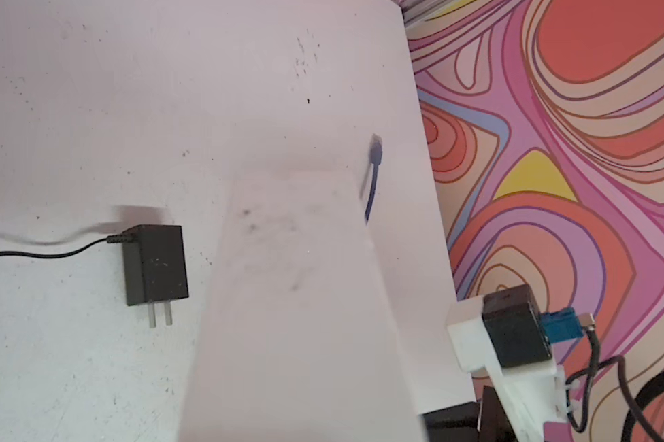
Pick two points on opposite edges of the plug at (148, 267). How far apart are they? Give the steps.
Actual size ~ 6.9 cm
Edges: (144, 224), (155, 326)
Apparent size = sqrt((155 - 144)**2 + (326 - 224)**2) = 103 px
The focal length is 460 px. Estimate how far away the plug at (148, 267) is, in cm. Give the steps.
Depth = focal length * actual size / apparent size = 460 * 6.9 / 103 = 30.8 cm
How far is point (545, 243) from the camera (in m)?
0.688
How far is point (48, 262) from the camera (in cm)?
27.8
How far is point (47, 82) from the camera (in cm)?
30.1
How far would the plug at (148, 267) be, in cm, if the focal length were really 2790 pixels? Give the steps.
Depth = focal length * actual size / apparent size = 2790 * 6.9 / 103 = 186.9 cm
